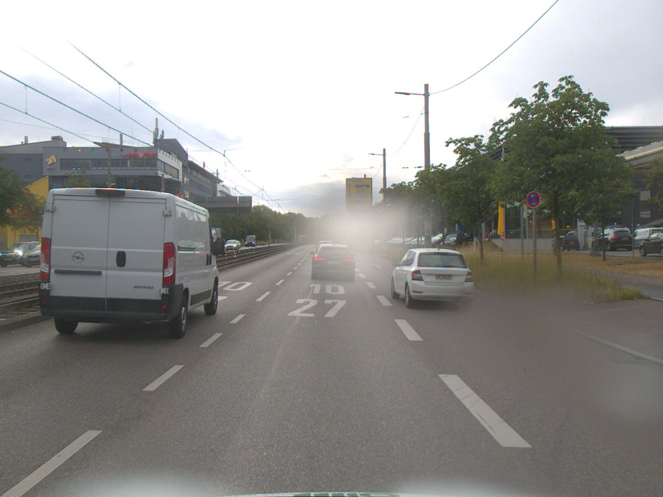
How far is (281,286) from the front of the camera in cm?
2254

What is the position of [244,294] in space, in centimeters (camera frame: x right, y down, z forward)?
(-250, 127, 1915)

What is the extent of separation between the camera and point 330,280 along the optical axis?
26367mm

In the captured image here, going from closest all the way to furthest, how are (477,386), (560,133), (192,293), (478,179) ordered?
(477,386)
(192,293)
(560,133)
(478,179)

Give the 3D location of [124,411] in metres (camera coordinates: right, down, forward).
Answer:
(-1.90, 1.43, 6.10)

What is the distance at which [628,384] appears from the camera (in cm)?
807

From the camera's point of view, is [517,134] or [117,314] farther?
[517,134]

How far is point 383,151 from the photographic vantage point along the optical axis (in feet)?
247

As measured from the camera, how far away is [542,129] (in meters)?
19.5

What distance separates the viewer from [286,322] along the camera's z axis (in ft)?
43.4

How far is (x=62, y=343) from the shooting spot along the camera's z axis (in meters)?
9.74

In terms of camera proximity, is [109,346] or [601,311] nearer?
[109,346]

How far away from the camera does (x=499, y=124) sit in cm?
2014

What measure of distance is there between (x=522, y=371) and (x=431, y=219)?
30.4 metres

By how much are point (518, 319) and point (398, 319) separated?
9.27 ft

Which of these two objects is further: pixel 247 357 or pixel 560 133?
pixel 560 133

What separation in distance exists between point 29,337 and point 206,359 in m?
3.26

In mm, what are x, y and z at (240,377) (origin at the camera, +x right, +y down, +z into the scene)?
(-1073, 1451, 7895)

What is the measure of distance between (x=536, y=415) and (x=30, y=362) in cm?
597

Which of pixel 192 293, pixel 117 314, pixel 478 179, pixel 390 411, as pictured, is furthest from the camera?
pixel 478 179

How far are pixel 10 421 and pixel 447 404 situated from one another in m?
4.12

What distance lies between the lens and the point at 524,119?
1829 cm

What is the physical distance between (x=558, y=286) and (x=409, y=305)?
411 cm
